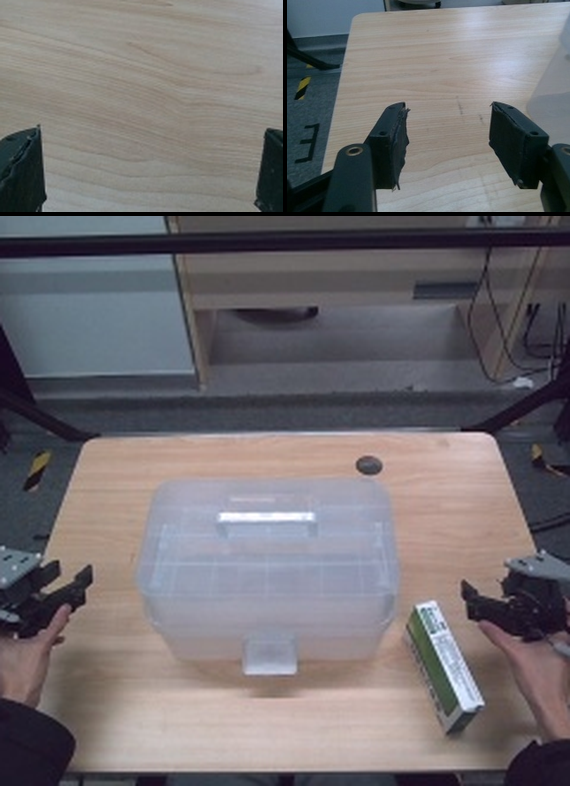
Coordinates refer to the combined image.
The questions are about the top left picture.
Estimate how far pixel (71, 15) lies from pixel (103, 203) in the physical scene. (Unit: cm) The distance is about 16.2cm.
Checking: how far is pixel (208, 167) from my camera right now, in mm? About 187mm from the camera.
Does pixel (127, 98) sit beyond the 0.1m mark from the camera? Yes.
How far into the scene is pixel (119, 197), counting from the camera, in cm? The camera is 17.2cm from pixel (119, 197).
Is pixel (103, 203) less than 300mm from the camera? Yes.
